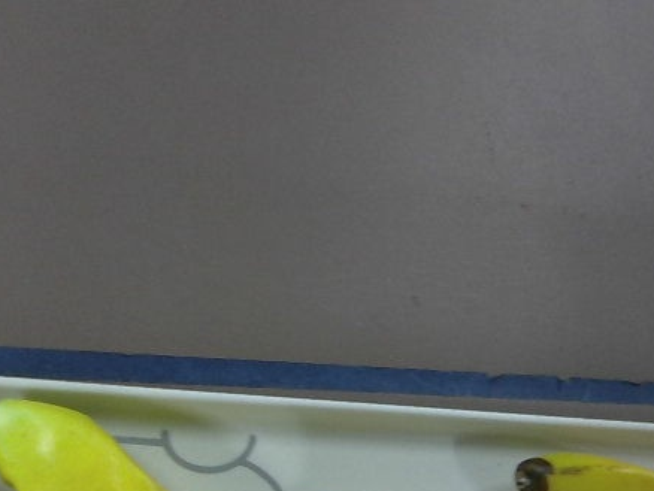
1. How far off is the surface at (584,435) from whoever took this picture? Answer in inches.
Approximately 10.3 in.
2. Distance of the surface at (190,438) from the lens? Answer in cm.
It's about 23.1 cm away.
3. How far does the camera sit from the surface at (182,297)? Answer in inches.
It's 9.9 in away.
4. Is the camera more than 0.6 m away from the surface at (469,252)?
no
